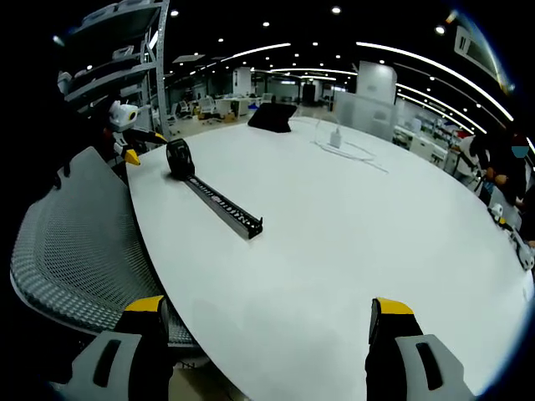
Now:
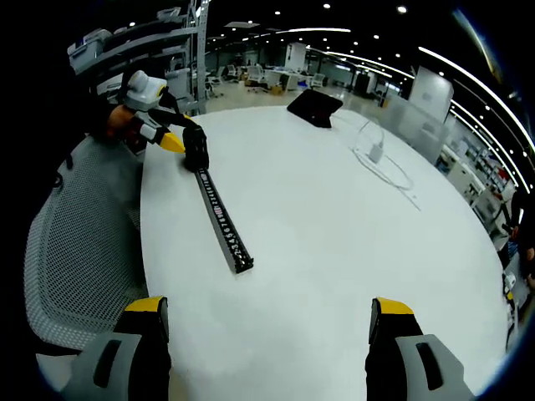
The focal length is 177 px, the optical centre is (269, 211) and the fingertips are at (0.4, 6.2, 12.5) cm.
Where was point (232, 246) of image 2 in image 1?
[239, 217]
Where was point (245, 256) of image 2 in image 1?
[253, 221]
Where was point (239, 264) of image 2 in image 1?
[250, 228]
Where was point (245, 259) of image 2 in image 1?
[254, 223]
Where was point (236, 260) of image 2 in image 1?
[246, 226]
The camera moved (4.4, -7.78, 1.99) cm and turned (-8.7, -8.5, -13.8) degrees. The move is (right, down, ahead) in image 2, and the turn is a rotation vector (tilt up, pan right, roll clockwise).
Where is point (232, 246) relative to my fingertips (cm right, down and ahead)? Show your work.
Match in image 1: (239, 217)
Lens distortion: small
Without the rotation = (239, 217) rotated by (8.7, 8.5, 13.8) degrees = (268, 186)
Shift in y = 186 - 246 = -60 px
Pixels from centre = 186 - 211 = -25 px
Depth = (focal length × move down - pixels from centre × move ahead) / shift = (177 × (-7.78) - (-25) × 1.99) / (-60) = (-1377.06 - (-49.75)) / (-60) = -1327.31 / (-60) = 22.1 cm
Right of the camera = (x - centre x) × depth / focal length = (232 - 269) × 22.1 / 177 = -4.6 cm
Down from the camera = (y - centre y) × depth / focal length = (246 - 211) × 22.1 / 177 = 4.4 cm
Offset = (right, down, depth) - fingertips = (-4.6, 4.4, 22.1) - (0.4, 6.2, 12.5) = (-5.0, -1.8, 9.6) cm
Between the fingers? no
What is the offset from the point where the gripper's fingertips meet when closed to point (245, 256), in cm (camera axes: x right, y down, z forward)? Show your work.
Match in image 1: (253, 221)
Lens distortion: small
Without the rotation = (253, 221) rotated by (8.7, 8.5, 13.8) degrees = (280, 193)
Shift in y = 193 - 256 = -63 px
Pixels from centre = 193 - 211 = -18 px
Depth = (focal length × move down - pixels from centre × move ahead) / shift = (177 × (-7.78) - (-18) × 1.99) / (-63) = (-1377.06 - (-35.82)) / (-63) = -1341.24 / (-63) = 21.3 cm
Right of the camera ≈ -3.0 cm
Down from the camera ≈ 5.6 cm
Offset = (right, down, depth) - fingertips = (-3.0, 5.6, 21.3) - (0.4, 6.2, 12.5) = (-3.4, -0.6, 8.8) cm
Between the fingers? no
